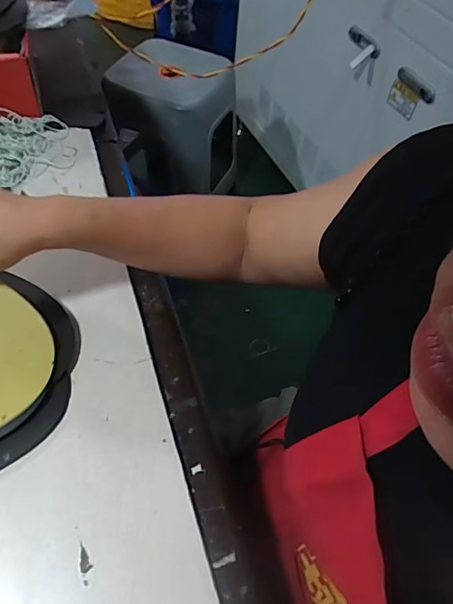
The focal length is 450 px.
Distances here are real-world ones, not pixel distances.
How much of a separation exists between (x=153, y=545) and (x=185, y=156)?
4.088 ft

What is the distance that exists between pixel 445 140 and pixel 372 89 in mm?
817

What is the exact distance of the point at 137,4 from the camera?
2.213m

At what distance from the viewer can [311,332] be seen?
4.204 ft

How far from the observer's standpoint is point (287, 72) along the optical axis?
115.5 cm

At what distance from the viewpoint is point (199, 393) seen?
1.394 ft

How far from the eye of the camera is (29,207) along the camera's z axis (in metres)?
0.373

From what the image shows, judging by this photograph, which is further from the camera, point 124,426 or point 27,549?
point 124,426

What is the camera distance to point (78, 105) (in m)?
0.635

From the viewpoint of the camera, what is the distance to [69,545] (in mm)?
339

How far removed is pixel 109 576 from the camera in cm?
33.1

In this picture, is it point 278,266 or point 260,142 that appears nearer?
point 278,266

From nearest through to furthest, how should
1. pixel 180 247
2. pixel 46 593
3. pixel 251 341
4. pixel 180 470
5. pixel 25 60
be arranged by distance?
pixel 46 593
pixel 180 470
pixel 180 247
pixel 25 60
pixel 251 341

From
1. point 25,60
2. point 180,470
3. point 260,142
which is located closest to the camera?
point 180,470

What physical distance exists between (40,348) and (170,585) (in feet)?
0.733

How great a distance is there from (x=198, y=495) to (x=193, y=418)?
6.6 centimetres

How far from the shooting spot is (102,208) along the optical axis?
390 millimetres

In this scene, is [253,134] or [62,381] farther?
[253,134]

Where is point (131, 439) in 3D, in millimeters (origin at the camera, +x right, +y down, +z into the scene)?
(-81, 118, 386)

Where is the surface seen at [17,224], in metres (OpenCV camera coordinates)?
(-0.169, -0.062, 0.363)

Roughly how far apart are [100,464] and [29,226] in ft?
0.672

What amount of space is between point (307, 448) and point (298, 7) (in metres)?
1.164

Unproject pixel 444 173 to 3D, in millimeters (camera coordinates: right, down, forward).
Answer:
(131, -77, 271)
